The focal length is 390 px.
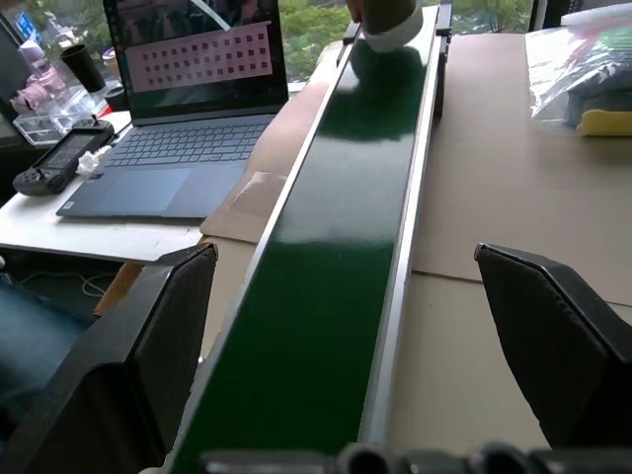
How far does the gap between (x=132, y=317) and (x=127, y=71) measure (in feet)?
2.337

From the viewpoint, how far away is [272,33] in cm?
53.5

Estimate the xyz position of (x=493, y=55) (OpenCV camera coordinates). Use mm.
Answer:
(201, -207, 436)

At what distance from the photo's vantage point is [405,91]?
0.322 m

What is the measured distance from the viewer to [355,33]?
0.398m

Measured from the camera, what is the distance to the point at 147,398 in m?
0.063

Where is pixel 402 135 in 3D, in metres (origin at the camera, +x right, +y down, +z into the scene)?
(0.063, -0.075, 0.285)

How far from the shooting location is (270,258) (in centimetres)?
23.6

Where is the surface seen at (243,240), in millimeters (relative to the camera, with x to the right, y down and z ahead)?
(-60, 2, 324)

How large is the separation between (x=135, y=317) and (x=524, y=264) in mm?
79

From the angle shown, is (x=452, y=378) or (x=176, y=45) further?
(x=176, y=45)

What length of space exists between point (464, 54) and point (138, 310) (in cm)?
48.5

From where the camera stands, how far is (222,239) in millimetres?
334

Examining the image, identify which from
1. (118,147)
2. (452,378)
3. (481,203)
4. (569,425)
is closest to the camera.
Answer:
(569,425)

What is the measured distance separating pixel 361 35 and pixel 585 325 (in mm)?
402

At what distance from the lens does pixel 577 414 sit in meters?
0.066

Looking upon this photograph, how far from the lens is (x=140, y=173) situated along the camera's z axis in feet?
1.892

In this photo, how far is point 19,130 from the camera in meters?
1.006

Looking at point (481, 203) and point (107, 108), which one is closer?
point (481, 203)

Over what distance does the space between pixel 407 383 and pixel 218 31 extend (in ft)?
1.812

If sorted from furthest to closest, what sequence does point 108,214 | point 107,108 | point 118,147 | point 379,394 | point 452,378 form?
point 107,108, point 118,147, point 108,214, point 452,378, point 379,394

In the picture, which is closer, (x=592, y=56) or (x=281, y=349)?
(x=281, y=349)

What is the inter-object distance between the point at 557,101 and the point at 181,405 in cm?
38.0
